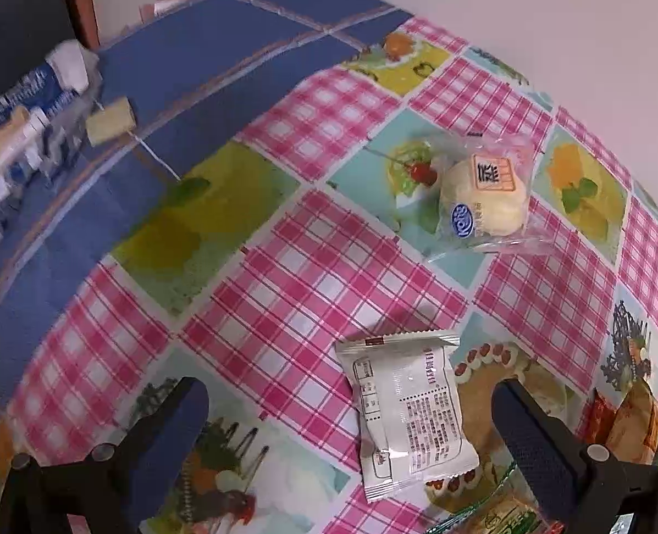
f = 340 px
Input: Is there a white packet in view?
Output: yes
